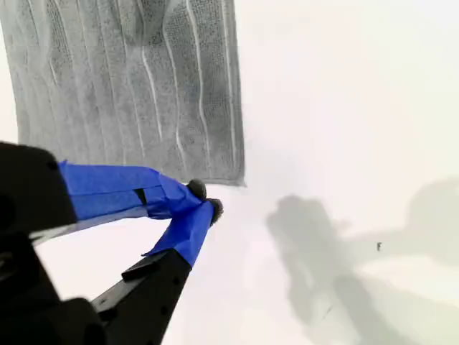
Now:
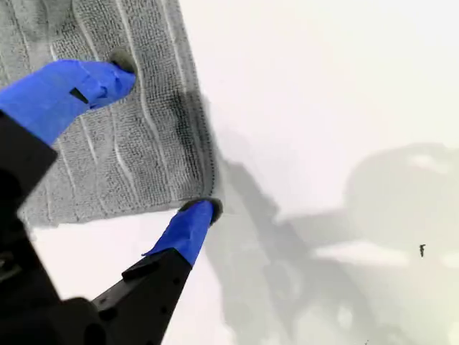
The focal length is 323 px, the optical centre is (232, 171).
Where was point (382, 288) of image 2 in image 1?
[345, 269]
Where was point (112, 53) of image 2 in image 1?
[188, 67]
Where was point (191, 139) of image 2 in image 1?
[229, 137]
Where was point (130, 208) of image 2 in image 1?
[180, 177]
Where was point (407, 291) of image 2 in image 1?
[362, 275]
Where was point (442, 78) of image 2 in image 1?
[407, 129]
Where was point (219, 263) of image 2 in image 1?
[235, 229]
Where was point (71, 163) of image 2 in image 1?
[144, 137]
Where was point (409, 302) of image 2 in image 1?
[362, 283]
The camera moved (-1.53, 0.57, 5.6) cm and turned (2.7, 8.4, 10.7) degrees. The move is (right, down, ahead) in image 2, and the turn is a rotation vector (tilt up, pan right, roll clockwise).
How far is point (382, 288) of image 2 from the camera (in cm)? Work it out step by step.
Match in image 1: (345, 269)
Lens distortion: small
Corrected for the turn = (345, 269) rotated by (-2.7, -8.4, -10.7) degrees = (312, 263)
Parallax in x = 312 - 382 = -70 px
Pixels from centre = 312 - 232 = 80 px
Depth = (focal length × move right - pixels from centre × move ahead) / parallax = (323 × (-1.53) - 80 × 5.6) / (-70) = (-494.19 - 448) / (-70) = -942.19 / (-70) = 13.5 cm
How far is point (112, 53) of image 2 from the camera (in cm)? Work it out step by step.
Match in image 1: (188, 67)
Lens distortion: small
Corrected for the turn = (188, 67) rotated by (-2.7, -8.4, -10.7) degrees = (122, 95)
Parallax in y = 95 - 53 = 42 px
Pixels from centre = 95 - 171 = -76 px
Depth = (focal length × move down - pixels from centre × move ahead) / parallax = (323 × 0.57 - (-76) × 5.6) / 42 = (184.11 - (-425.6)) / 42 = 609.71 / 42 = 14.5 cm
